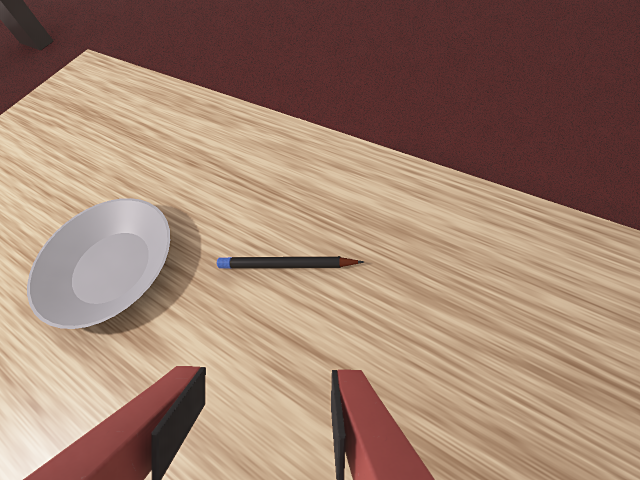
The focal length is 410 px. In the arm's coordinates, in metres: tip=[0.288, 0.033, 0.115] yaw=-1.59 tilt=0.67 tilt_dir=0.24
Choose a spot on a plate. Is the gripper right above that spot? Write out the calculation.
Plate: pixel (98, 263)
Going straight down, the gripper lands at: (340, 449)
Error right in the picture ≈ -0.253 m
Error up in the picture ≈ 0.174 m
Picture right, in the arm's axes = (cos(yaw), sin(yaw)) = (cos(-1.59), sin(-1.59)) = (-0.019, -1.000)
Picture up, in the arm's axes = (-sin(yaw), cos(yaw)) = (1.000, -0.019)
Move = error right × picture right + error up × picture up = -0.253 × (-0.019, -1.000) + 0.174 × (1.000, -0.019) = (0.179, 0.250) m
New position = tip + move = (0.288, 0.033) + (0.179, 0.250) = (0.467, 0.283) m
Length of the move = √(0.179² + 0.250²) = 0.307 m
Lined up (within 0.02 m)? 0.307 ≥ 0.02, so no
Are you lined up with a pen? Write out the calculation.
Pen: pixel (286, 262)
Going straight down, the gripper lands at: (340, 449)
Error right in the picture ≈ -0.048 m
Error up in the picture ≈ 0.155 m
Picture right, in the arm's axes = (cos(yaw), sin(yaw)) = (cos(-1.59), sin(-1.59)) = (-0.019, -1.000)
Picture up, in the arm's axes = (-sin(yaw), cos(yaw)) = (1.000, -0.019)
Move = error right × picture right + error up × picture up = -0.048 × (-0.019, -1.000) + 0.155 × (1.000, -0.019) = (0.156, 0.045) m
New position = tip + move = (0.288, 0.033) + (0.156, 0.045) = (0.444, 0.078) m
Length of the move = √(0.156² + 0.045²) = 0.162 m
Lined up (within 0.02 m)? 0.162 ≥ 0.02, so no
